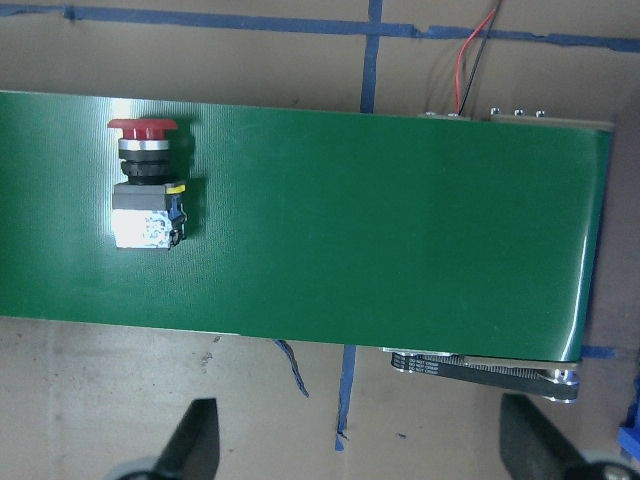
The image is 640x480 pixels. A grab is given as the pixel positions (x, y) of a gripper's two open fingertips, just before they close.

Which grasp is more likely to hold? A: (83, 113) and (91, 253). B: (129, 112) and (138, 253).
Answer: B

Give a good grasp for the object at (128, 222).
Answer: [[134, 113], [153, 254]]

